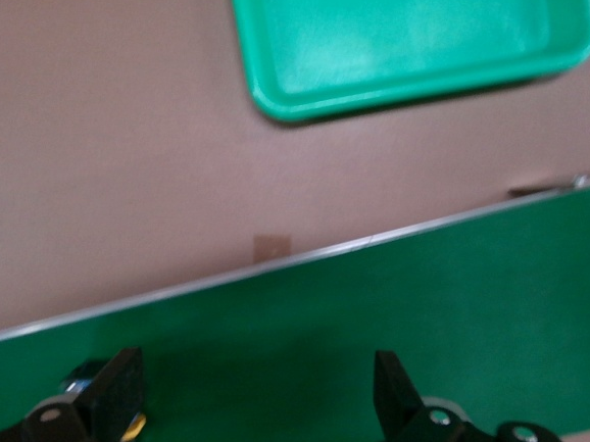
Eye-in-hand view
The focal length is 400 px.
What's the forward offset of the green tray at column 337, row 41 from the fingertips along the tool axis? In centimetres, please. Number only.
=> 15.5
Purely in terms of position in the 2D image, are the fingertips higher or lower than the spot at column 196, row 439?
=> higher
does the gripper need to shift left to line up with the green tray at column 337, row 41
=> nope
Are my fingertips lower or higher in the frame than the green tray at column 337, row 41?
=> lower
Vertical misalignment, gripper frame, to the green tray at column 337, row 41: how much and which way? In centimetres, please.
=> up 17.6
